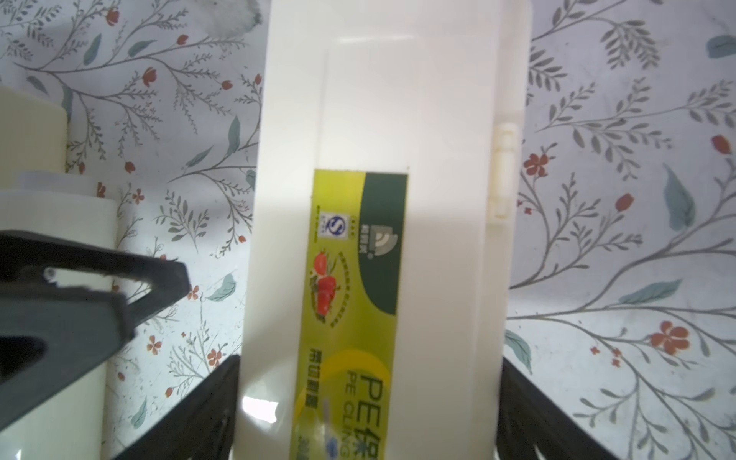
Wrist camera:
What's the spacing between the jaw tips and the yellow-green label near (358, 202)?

5.9 cm.

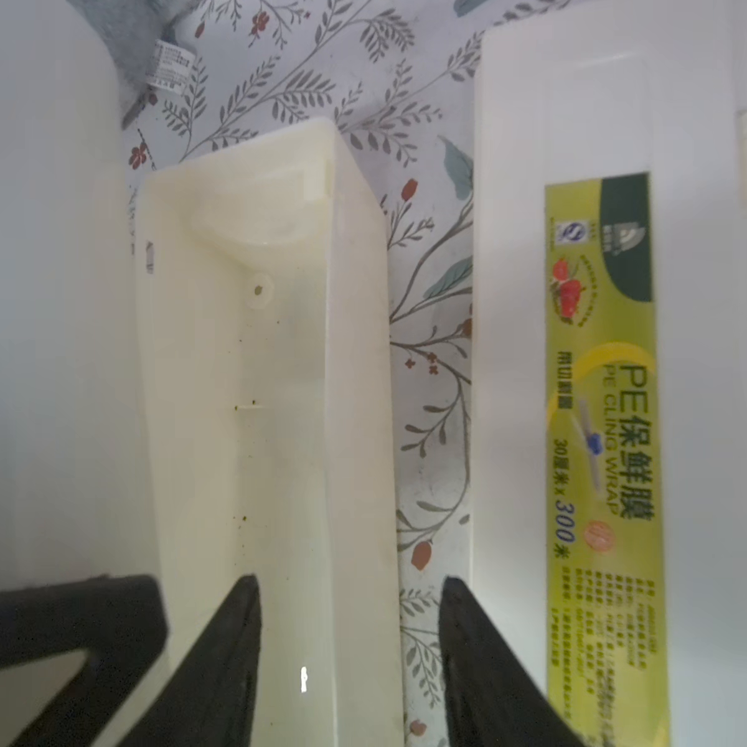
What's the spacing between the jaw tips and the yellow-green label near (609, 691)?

8.4 cm.

